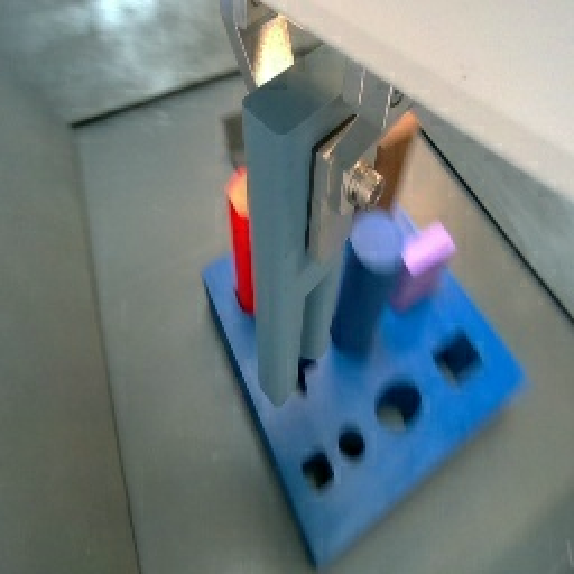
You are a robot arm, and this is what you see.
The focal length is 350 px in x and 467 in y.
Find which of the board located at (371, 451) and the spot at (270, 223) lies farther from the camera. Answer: The board located at (371, 451) is more distant.
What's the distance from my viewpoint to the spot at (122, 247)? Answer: That's 43.4 centimeters.
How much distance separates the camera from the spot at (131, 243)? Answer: Its depth is about 43.9 centimeters.
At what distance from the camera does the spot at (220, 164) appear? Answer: Roughly 50.3 centimeters from the viewpoint.
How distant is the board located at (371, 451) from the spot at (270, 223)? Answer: It comes to 20.4 centimeters.
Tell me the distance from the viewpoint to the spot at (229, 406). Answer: About 35.1 centimeters from the camera.
